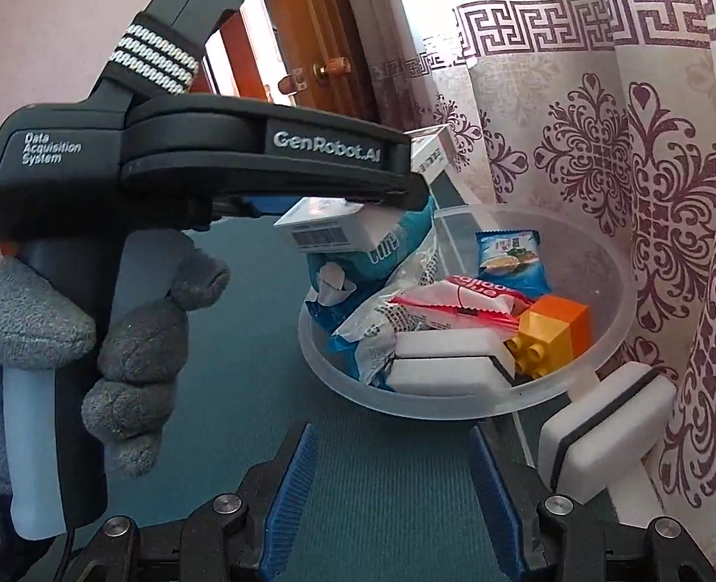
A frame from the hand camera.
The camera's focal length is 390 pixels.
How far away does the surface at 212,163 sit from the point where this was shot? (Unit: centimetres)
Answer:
Maybe 8.2 centimetres.
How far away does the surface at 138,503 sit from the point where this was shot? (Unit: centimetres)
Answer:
Maybe 20.7 centimetres.
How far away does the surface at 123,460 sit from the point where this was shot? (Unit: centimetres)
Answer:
Maybe 10.2 centimetres.
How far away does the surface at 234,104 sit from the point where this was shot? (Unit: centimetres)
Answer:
Maybe 8.5 centimetres.
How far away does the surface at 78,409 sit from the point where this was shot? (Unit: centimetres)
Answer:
Maybe 9.3 centimetres.
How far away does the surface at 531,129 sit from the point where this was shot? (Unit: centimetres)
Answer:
Maybe 29.0 centimetres.
